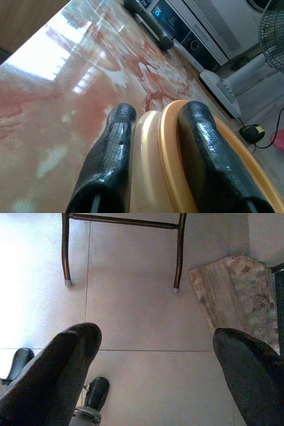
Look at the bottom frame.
depth to the spot at pixel (137, 312) (centimeters) = 65.0
distance camera to the spot at pixel (128, 325) (centimeters) = 64.2
depth at the spot at pixel (40, 332) (centimeters) = 61.0
depth to the tiled floor located at (133, 315) (centimeters) = 64.7
